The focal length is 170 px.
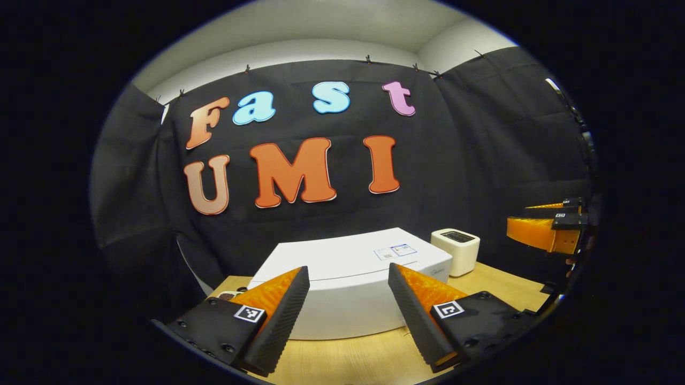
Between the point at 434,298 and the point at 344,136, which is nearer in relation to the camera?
the point at 434,298

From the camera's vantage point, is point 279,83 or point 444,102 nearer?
point 279,83

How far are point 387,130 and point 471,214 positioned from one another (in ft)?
2.30

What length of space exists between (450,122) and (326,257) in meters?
1.10

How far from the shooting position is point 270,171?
68.0 centimetres

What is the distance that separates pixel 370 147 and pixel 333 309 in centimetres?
72.6

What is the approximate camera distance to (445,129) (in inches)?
32.46

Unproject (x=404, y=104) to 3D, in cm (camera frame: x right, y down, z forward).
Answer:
(34.7, -58.9, 78.5)

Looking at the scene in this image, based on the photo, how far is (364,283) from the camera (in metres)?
0.24

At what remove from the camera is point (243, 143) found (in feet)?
2.12

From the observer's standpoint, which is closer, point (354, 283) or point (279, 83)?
point (354, 283)

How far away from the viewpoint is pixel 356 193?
76.8 centimetres

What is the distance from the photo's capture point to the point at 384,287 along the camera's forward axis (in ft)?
0.81

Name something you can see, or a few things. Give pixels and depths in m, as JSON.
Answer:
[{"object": "white box-shaped microwave oven", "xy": [348, 278], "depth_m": 0.259}]

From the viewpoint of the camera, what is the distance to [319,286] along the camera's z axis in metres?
0.24

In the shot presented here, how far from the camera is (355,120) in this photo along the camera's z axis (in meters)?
0.74

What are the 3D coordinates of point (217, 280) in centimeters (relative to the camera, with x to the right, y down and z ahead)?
(-73.5, 56.6, 68.3)

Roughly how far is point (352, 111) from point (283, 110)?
0.33 m
